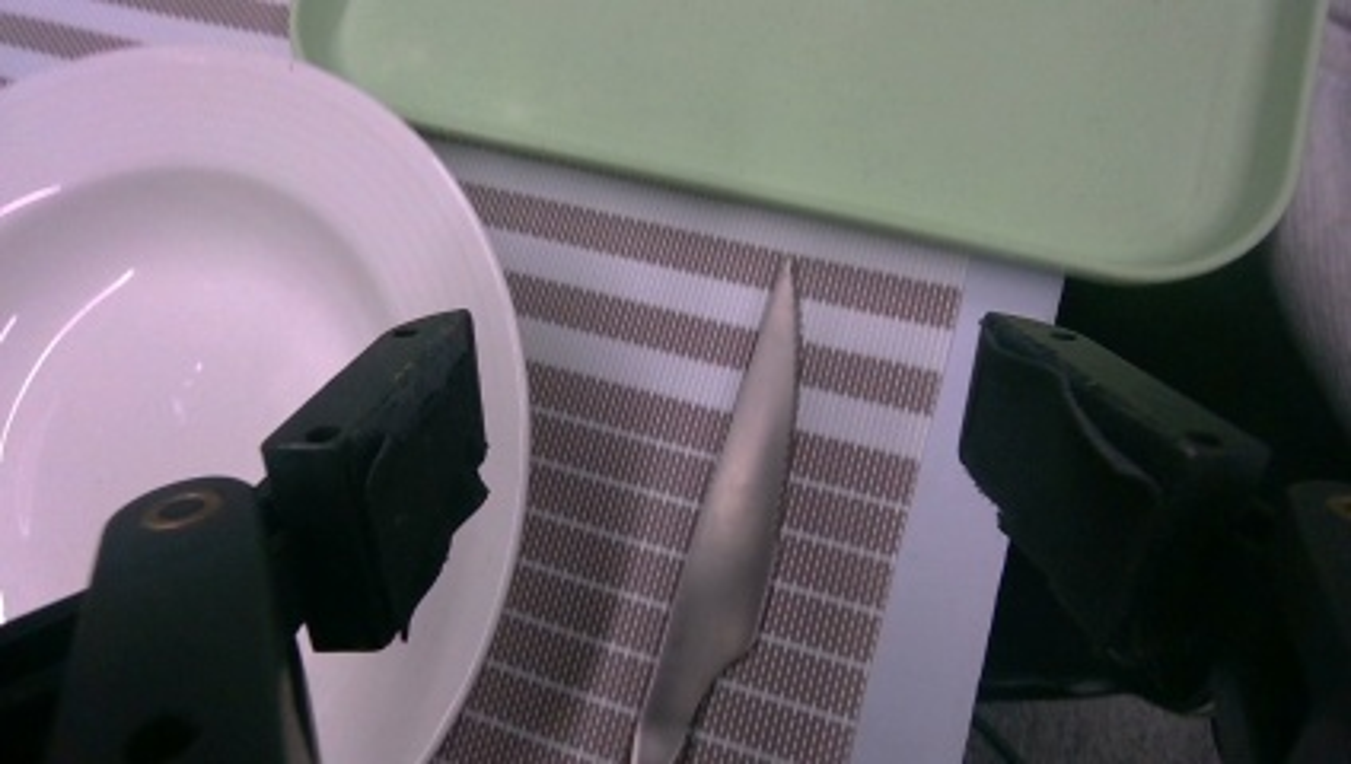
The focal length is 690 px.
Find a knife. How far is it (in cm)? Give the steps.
Pixel: (734, 526)
Edge pixels: (700, 508), (780, 530)
Size in the image = √((780 - 700)² + (530 - 508)²) = 83 px
Physical size ≈ 2.0 cm
Depth = focal length × physical size / size in the image = 690 × 2.0 / 83 = 16.6 cm
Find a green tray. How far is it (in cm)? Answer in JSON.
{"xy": [830, 128], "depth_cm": 18.8}
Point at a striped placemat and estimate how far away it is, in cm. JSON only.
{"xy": [638, 415], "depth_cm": 18.2}
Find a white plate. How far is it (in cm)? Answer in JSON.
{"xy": [192, 319], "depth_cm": 19.6}
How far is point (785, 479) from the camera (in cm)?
17.3
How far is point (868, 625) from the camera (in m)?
0.16
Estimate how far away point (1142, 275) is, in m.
0.16
